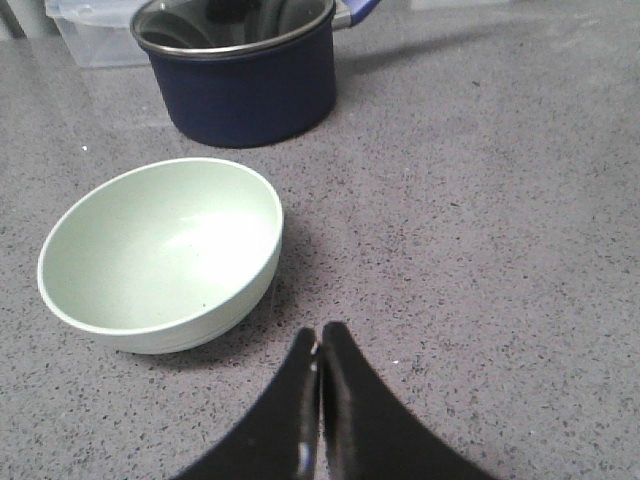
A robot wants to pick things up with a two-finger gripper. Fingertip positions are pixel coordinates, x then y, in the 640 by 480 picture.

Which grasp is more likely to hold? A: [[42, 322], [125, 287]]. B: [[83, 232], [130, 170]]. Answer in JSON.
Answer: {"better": "A", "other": "finger_hits_object"}

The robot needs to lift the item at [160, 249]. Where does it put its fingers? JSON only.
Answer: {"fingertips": [[37, 364], [142, 288]]}

